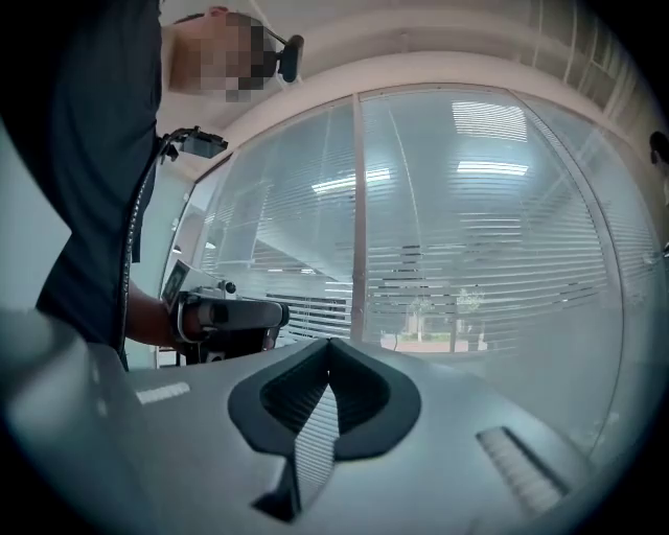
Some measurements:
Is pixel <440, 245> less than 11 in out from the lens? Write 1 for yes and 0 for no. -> 0
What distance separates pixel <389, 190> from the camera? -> 18.6 in
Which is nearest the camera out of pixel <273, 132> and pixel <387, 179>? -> pixel <387, 179>
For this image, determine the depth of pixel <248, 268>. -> 24.8 in
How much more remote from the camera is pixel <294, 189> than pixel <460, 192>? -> 11.1 in
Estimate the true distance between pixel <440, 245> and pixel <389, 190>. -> 9.3 in
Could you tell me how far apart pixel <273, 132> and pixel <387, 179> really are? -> 43.7 in
